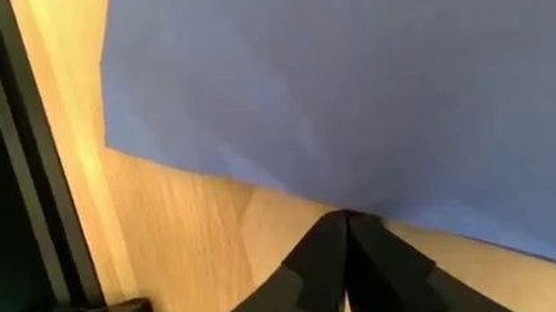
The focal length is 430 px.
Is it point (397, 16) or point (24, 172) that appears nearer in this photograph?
point (397, 16)

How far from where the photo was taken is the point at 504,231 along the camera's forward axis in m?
0.099

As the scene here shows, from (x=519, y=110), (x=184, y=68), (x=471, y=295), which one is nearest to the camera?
(x=471, y=295)

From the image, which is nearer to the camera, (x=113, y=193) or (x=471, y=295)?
(x=471, y=295)

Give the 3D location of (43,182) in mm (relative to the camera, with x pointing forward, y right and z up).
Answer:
(125, -66, -8)

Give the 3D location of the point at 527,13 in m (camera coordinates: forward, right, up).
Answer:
(0.084, 0.052, 0.029)

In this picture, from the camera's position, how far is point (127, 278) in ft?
0.432

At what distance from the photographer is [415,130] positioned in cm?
9.8

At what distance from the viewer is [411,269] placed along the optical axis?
0.229ft

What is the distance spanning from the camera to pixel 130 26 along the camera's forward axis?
11.5cm

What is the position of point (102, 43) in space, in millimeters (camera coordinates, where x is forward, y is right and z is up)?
(119, -47, 30)

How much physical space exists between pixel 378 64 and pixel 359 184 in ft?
0.097

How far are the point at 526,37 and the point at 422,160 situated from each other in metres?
0.034

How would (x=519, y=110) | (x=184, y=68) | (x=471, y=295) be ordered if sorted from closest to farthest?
(x=471, y=295) < (x=519, y=110) < (x=184, y=68)

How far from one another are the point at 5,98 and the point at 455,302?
0.125 meters

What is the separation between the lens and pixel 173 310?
0.428 ft

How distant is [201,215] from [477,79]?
8.0 cm

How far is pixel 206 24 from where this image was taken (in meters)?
0.109

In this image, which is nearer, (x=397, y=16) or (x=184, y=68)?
(x=397, y=16)

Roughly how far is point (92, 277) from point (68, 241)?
1.3 cm

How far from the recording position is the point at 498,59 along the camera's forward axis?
0.088 meters

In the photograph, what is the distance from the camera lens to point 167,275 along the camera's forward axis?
5.08 inches
